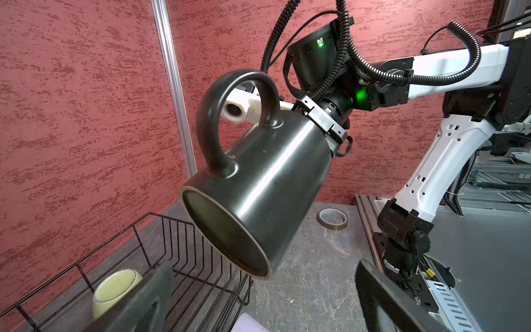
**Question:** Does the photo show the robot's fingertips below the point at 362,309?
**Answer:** No.

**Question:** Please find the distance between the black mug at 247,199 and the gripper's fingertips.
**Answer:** The gap is 35 mm.

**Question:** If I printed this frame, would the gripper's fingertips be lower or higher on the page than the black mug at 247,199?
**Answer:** In the frame, the gripper's fingertips appear lower than the black mug at 247,199.

